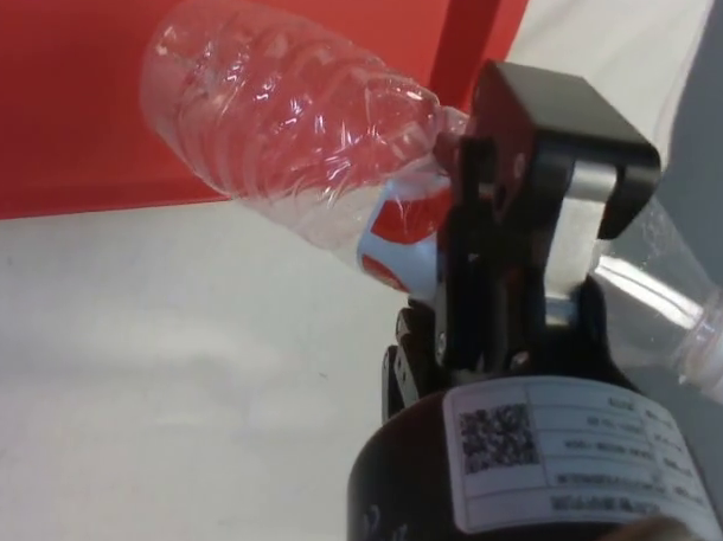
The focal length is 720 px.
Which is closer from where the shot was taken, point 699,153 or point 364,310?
point 364,310

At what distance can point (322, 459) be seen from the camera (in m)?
0.623

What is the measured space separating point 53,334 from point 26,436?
3.09 inches

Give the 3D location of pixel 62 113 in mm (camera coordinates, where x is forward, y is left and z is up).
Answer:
(353, 144, 76)

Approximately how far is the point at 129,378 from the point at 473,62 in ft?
0.957

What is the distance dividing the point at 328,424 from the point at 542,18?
0.349 meters

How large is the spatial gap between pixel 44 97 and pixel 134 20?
56mm

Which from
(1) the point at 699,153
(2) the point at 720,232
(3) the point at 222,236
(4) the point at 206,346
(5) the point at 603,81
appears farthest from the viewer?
(2) the point at 720,232

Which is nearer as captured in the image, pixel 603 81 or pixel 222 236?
pixel 222 236

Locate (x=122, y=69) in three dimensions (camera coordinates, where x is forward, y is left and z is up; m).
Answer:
(0.356, 0.116, 0.098)

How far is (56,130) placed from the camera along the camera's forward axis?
35.5 centimetres

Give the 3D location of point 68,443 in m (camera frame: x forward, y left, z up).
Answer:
(0.471, 0.191, -0.113)

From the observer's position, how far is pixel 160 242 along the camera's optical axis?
42.3cm

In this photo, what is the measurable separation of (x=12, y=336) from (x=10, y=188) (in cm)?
9.5

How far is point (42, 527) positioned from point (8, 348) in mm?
162

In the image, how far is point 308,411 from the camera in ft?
1.891

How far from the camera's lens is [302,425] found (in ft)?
1.911

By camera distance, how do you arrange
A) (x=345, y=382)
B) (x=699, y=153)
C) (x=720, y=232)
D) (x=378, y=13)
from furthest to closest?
1. (x=720, y=232)
2. (x=699, y=153)
3. (x=345, y=382)
4. (x=378, y=13)

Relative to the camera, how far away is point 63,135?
1.176ft

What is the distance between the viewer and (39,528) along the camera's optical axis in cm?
50.0

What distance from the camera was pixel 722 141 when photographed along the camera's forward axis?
82.9cm

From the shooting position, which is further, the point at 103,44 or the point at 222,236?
the point at 222,236

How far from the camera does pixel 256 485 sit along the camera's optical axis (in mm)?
597
